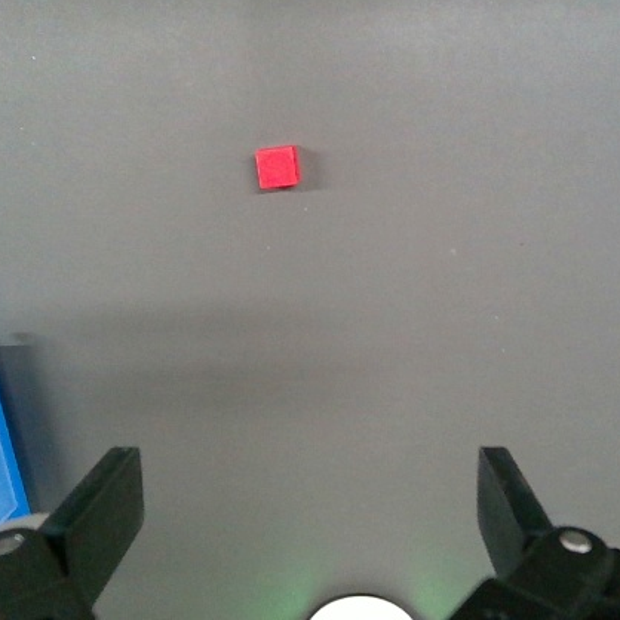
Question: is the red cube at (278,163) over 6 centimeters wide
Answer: no

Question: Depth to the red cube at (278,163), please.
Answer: 54.0 centimeters

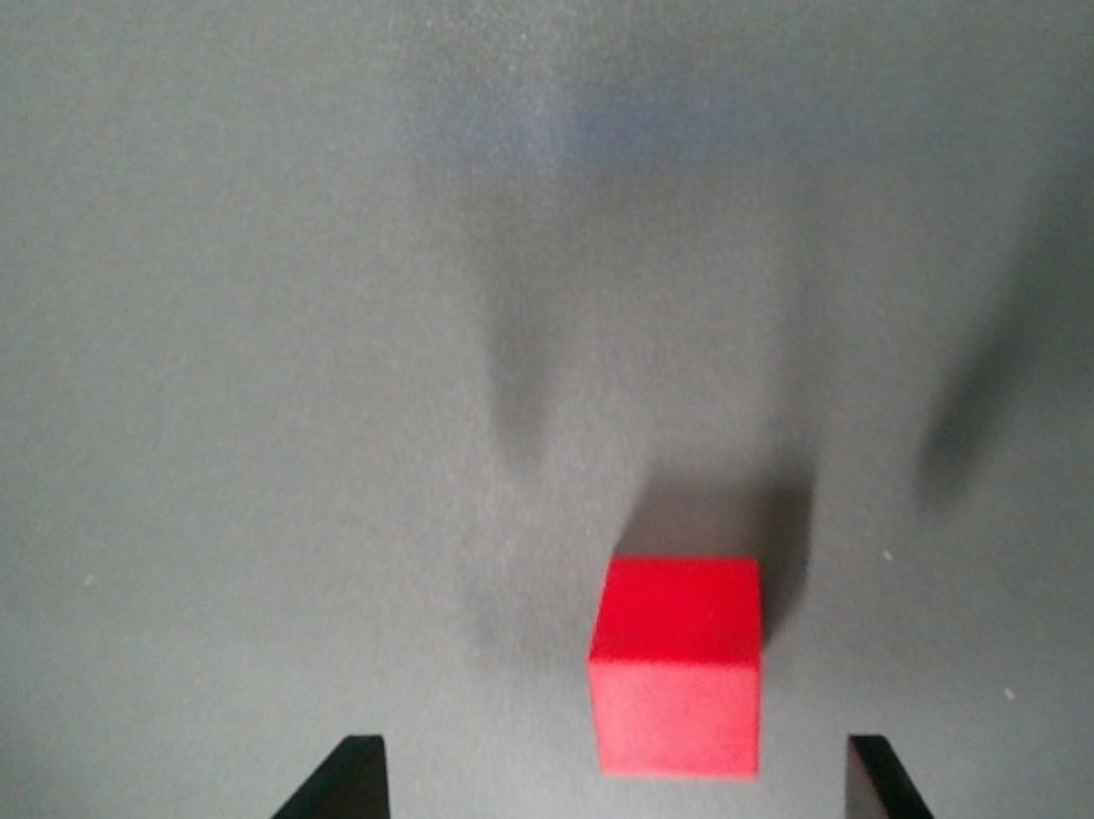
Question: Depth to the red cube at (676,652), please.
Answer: 16.3 centimeters

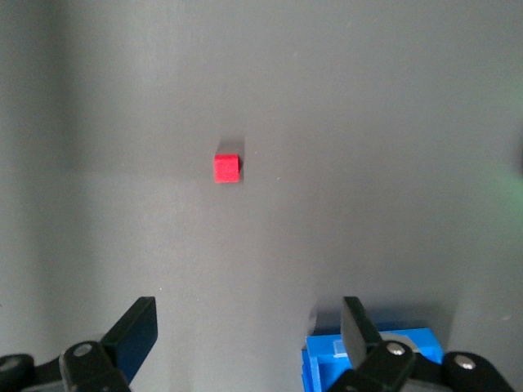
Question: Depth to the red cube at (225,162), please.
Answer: 46.6 centimeters

